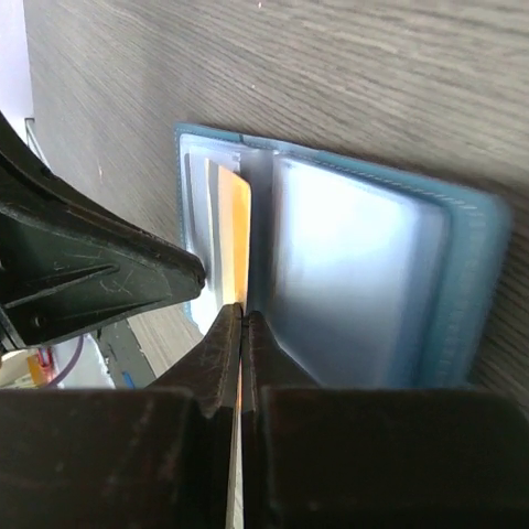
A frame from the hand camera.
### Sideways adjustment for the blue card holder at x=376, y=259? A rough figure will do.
4 cm right.

